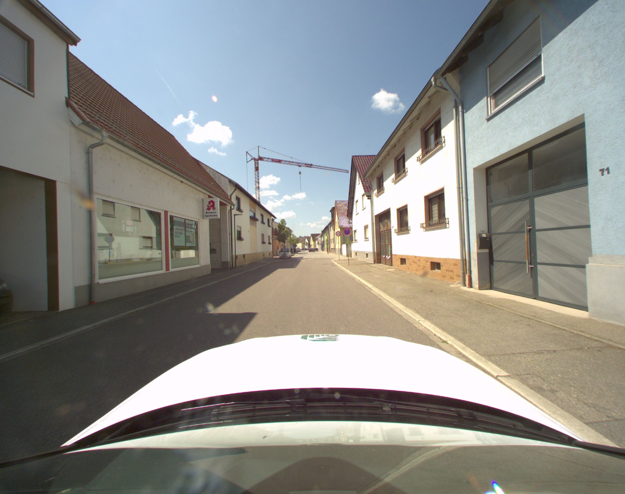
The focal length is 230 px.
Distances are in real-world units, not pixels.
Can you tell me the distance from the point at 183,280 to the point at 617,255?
46.4 feet

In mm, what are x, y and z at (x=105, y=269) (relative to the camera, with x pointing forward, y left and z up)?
(7534, 6808, -747)

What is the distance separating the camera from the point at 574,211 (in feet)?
15.0

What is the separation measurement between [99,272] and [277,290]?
5.56 meters

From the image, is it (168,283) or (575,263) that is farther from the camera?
(168,283)

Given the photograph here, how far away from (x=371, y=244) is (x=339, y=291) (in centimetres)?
1181

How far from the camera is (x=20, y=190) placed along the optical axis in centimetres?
616

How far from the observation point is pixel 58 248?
20.2 feet

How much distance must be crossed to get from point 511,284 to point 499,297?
605 millimetres

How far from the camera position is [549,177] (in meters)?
7.01

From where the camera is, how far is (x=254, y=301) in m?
6.73

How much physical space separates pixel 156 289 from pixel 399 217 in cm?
1218

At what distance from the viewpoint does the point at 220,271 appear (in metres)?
16.4

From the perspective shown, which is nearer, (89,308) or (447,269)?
(89,308)

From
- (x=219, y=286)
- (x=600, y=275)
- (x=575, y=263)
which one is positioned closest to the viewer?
(x=600, y=275)

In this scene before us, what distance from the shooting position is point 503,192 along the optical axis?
7.04 metres

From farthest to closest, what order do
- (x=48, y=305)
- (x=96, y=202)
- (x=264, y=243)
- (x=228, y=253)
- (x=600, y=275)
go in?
1. (x=264, y=243)
2. (x=228, y=253)
3. (x=96, y=202)
4. (x=48, y=305)
5. (x=600, y=275)

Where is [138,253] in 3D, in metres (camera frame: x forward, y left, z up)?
(9.41, 7.17, -0.32)

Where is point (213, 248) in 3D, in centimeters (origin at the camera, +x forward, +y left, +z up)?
(1868, 822, -26)

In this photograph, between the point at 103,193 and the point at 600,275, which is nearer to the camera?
the point at 600,275

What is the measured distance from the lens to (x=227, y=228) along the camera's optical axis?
60.9 feet

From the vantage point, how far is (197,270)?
1340cm

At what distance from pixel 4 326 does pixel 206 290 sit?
15.9 ft
